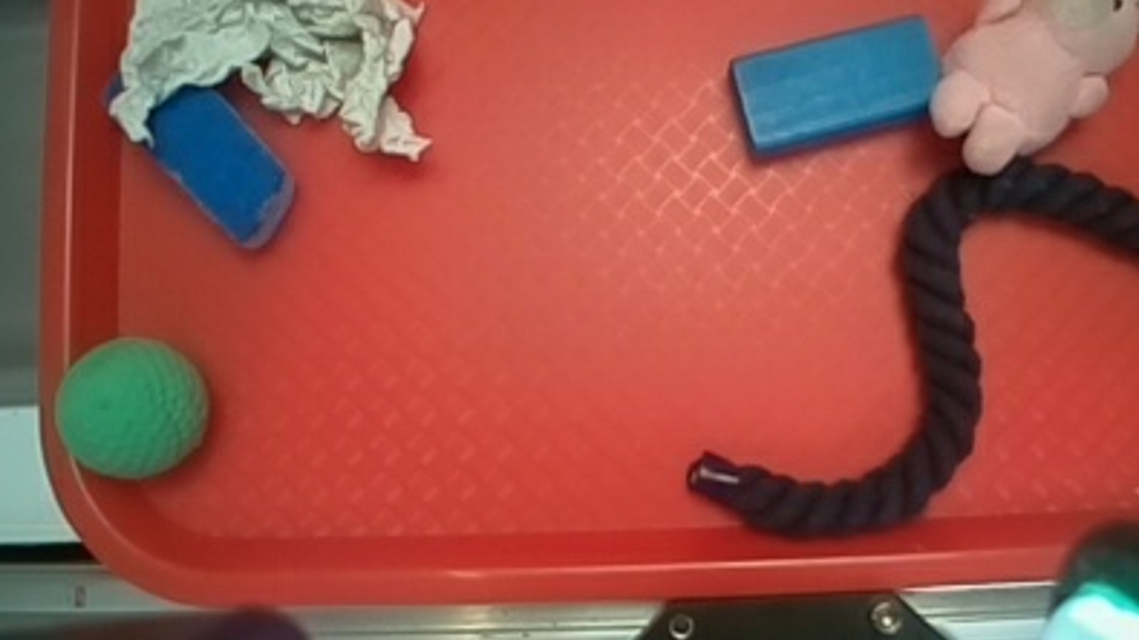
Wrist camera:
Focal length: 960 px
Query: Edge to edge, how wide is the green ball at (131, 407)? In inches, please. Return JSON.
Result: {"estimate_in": 1.8}
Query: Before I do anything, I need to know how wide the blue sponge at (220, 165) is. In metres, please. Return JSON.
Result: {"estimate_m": 0.029}
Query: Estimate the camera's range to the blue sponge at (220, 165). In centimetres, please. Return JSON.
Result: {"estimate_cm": 30.9}
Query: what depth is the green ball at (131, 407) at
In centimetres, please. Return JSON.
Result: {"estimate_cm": 29.0}
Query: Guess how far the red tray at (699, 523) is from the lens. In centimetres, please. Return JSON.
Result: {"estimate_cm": 31.3}
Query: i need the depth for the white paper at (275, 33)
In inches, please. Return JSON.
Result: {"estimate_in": 12.3}
